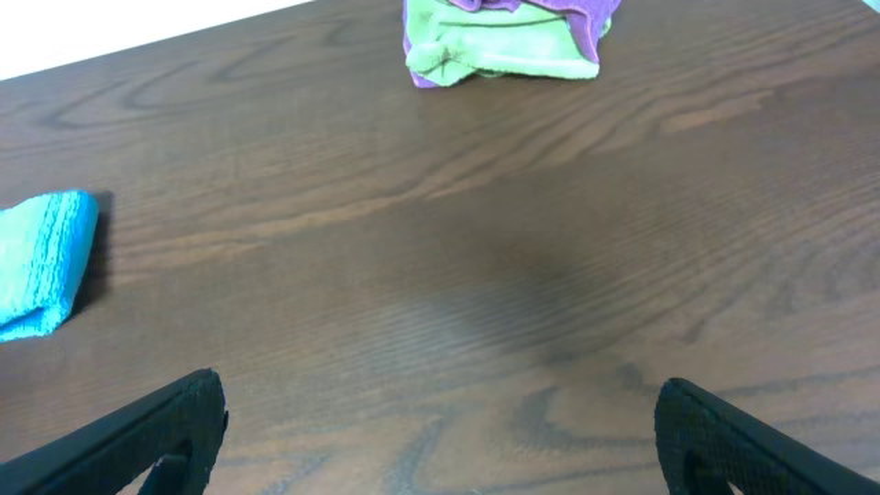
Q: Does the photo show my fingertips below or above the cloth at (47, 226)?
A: Below.
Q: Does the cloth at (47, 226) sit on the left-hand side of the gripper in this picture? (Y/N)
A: Y.
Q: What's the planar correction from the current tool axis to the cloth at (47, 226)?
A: 13.0 inches to the left, then 2.7 inches down.
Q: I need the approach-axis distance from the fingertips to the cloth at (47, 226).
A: 10.7 inches.
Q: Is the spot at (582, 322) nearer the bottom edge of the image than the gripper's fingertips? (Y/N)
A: N.
